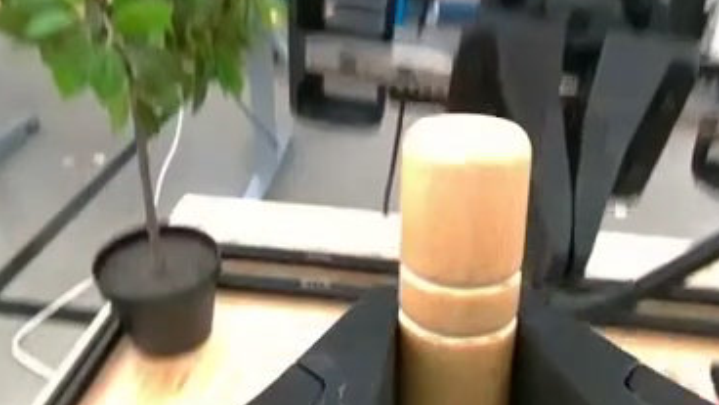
Query: What's the range from the camera to the point at [370, 231]? Answer in a sentence.
Result: The z-distance from the camera to the point at [370, 231] is 32.8 inches.
Query: Does the point at [55, 257] lie farther from the camera than the point at [481, 153]? Answer yes or no.
Result: yes
Query: What distance separates the point at [219, 282] from the camera? Answer in a sentence.
Result: The point at [219, 282] is at a depth of 29.1 inches.
Query: How far does the point at [307, 165] lie from the point of view of this shot? Answer in a sentence.
Result: The distance from the camera to the point at [307, 165] comes out to 109.2 inches.
Query: How much distance lies between the point at [55, 257] and the point at [307, 165], point to point? Answer in a sentence.
Result: The segment joining the point at [55, 257] and the point at [307, 165] has a length of 41.6 inches.
